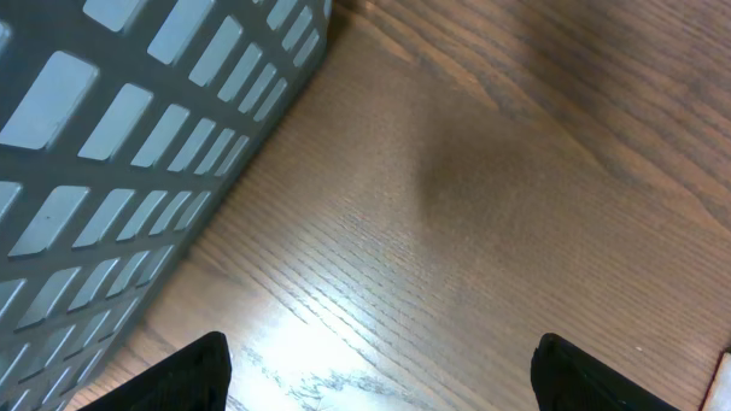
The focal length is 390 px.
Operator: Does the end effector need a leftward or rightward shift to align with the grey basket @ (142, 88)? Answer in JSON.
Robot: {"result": "left"}
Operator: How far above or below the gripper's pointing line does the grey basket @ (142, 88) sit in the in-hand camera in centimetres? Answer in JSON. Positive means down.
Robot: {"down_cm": -5.5}
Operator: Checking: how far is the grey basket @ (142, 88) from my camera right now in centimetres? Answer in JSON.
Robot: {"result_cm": 11.9}
